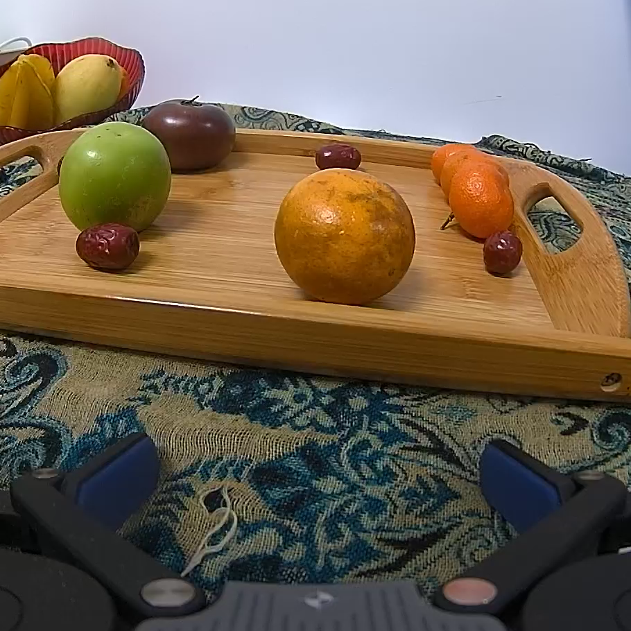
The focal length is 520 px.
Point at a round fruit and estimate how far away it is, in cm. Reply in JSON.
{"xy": [344, 233], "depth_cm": 17.6}
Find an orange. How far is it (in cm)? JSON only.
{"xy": [479, 198], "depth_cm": 25.5}
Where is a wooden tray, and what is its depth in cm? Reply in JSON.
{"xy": [252, 314], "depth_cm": 16.7}
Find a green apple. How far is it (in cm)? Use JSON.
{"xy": [113, 173], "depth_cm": 22.0}
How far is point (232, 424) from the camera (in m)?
0.164
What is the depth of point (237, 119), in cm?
49.7
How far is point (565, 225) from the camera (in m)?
0.322
